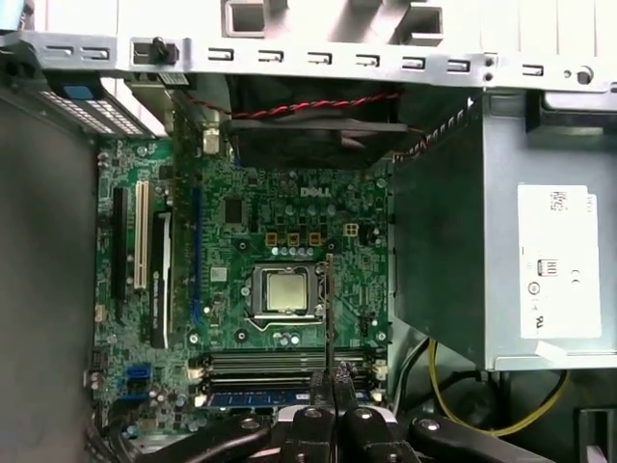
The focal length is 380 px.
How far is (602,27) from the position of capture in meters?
0.37

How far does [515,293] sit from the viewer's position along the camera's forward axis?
7.56 inches

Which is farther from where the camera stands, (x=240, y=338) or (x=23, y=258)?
(x=240, y=338)

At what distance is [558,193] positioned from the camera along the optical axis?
19.5 centimetres

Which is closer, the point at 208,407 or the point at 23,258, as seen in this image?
the point at 23,258

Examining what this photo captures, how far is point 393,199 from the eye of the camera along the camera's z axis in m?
0.34

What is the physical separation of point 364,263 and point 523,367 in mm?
158

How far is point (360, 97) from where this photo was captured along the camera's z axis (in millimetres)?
185

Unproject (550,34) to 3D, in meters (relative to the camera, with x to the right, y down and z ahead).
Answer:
(0.235, -0.195, 0.364)

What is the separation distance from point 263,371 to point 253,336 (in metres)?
0.03

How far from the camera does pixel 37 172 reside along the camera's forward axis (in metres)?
0.24

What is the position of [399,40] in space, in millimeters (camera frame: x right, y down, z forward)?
(83, -177, 340)

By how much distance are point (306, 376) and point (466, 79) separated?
24.8 cm

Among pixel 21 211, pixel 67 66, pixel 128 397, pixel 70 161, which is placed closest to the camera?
pixel 67 66

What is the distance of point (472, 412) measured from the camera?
0.34 metres

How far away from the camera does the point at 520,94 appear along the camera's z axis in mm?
190

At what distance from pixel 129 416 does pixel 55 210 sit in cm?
15.7

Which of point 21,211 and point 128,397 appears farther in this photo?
point 128,397

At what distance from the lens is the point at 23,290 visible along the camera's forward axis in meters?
0.23

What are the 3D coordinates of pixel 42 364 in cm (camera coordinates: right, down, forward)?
(-17.4, 8.4, 24.8)

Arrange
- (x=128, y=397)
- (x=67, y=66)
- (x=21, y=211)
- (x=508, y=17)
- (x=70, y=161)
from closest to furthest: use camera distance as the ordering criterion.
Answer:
1. (x=67, y=66)
2. (x=21, y=211)
3. (x=70, y=161)
4. (x=128, y=397)
5. (x=508, y=17)

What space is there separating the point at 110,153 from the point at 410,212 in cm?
25.1

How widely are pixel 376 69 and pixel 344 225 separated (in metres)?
0.17
